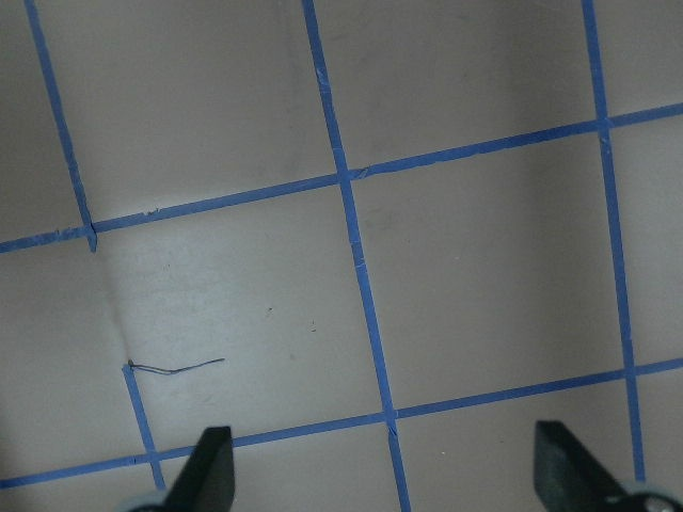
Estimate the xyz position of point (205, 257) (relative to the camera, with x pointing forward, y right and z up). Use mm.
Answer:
(474, -132, -1)

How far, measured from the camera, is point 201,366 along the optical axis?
49.3 centimetres

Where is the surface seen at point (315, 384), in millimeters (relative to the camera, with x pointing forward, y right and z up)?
(494, -28, -128)

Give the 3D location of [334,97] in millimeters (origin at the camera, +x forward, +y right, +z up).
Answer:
(447, -8, 143)

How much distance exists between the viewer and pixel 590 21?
0.432m

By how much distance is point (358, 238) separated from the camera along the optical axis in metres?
0.468

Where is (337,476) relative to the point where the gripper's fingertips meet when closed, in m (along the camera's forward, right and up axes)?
(0.350, -0.018, -0.169)

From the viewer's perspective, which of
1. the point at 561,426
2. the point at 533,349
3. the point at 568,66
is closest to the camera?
the point at 561,426

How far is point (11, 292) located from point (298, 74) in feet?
1.147

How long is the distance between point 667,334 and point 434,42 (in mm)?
354

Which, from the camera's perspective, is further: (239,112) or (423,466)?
(423,466)

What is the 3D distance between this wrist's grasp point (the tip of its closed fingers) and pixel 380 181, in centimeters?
32.5

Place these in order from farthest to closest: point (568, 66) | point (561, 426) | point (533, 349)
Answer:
1. point (533, 349)
2. point (568, 66)
3. point (561, 426)

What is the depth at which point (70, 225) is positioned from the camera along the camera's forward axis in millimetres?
472

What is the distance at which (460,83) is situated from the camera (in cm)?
44.3

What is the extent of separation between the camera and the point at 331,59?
442 millimetres

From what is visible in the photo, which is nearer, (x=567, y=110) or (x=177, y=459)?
(x=567, y=110)

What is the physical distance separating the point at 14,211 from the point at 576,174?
0.528 meters

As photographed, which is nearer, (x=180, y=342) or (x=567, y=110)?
(x=567, y=110)

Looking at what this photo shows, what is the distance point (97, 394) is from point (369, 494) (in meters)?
0.295

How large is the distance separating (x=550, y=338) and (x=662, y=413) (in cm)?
14.0

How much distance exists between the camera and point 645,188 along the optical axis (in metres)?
0.455

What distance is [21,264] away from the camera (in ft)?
1.571

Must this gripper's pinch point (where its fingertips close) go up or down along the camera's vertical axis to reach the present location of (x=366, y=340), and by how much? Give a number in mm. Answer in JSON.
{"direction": "down", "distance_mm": 25}

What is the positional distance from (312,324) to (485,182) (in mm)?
211

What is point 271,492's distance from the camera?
1.688ft

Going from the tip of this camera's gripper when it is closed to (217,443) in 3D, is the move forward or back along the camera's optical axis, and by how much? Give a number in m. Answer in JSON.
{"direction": "back", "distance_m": 0.028}
